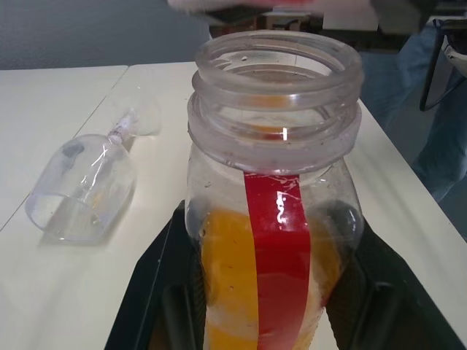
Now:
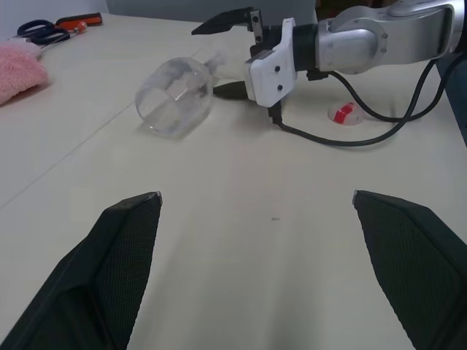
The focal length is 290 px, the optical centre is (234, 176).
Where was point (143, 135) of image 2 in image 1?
[51, 251]
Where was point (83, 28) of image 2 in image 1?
out of view
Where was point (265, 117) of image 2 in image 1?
hidden
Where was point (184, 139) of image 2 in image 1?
[110, 242]
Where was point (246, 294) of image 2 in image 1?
out of view
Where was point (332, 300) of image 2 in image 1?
out of view
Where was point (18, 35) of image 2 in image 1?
out of view
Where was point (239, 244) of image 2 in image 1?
out of view
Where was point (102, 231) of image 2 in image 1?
on the gripper
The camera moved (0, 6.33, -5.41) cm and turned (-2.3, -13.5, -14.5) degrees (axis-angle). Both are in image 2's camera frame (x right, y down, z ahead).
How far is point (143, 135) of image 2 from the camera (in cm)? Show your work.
Same point in image 1: (51, 251)
Lens distortion: small
Without the rotation = (51, 251) rotated by (2.3, 13.5, 14.5) degrees = (126, 197)
Disparity in y = 197 - 135 = 62 px
Pixels from centre = 197 - 176 = 21 px
Depth = (focal length * move down - pixels from centre * move ahead) / disparity = (290 * 6.33 - 21 * (-5.41)) / 62 = (1835.7 - (-113.61)) / 62 = 1949.31 / 62 = 31.4 cm
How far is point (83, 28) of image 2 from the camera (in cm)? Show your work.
Same point in image 1: out of view, so can't triangulate
Estimated depth: about 60.2 cm
